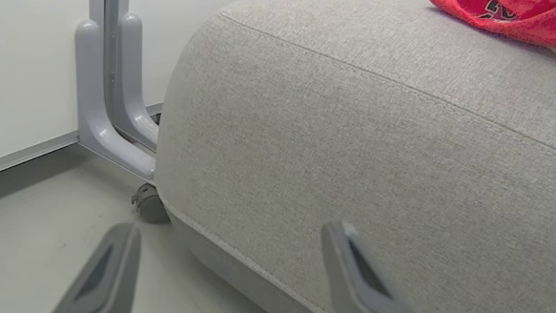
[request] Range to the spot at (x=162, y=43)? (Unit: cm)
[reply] about 77.4 centimetres
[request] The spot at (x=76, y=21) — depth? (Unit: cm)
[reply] about 61.8 centimetres
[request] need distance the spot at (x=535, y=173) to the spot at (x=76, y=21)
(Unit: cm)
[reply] about 56.7 centimetres
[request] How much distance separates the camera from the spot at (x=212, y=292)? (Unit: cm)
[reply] about 57.3 centimetres
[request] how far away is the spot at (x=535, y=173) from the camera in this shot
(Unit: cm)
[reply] about 30.2 centimetres
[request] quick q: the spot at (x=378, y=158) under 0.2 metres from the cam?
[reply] no
